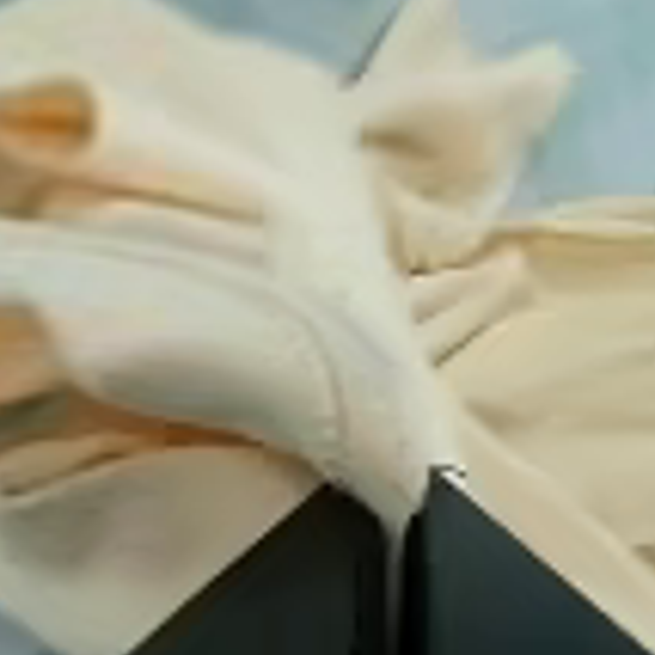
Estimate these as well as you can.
(1) how far away is pixel (523, 70) from the camera in this shot
Reply in plain English.
Solution: From where the picture was taken, pixel (523, 70) is about 480 millimetres away.
(2) How far do you reckon pixel (602, 101) is from pixel (394, 64)? Reply in plain English.
Solution: Taking depth into account, pixel (602, 101) and pixel (394, 64) are 123 millimetres apart.
(3) Range to pixel (413, 15)? Reply in plain English.
Solution: The camera is separated from pixel (413, 15) by 440 millimetres.
(4) Give me the direct distance from pixel (523, 70) to pixel (296, 58). Reply in plain English.
Solution: The vector from pixel (523, 70) to pixel (296, 58) has a length of 103 millimetres.
(5) Could you check which is nearer to the camera, pixel (602, 101) or pixel (431, 76)? Reply in plain English.
Solution: Of pixel (602, 101) and pixel (431, 76), the shallower in depth is pixel (431, 76).
(6) For this image, determine the depth of pixel (296, 58). Reply in plain English.
Solution: Measured from the camera, pixel (296, 58) is 407 millimetres away.
(7) How far from the camera would you say pixel (511, 39) is? Reply in plain English.
Solution: The estimated depth of pixel (511, 39) from the camera is 478 millimetres.
(8) Tell me the distance from the viewpoint to pixel (394, 64). Reply in plain English.
Solution: The distance between the lens and pixel (394, 64) is 433 millimetres.
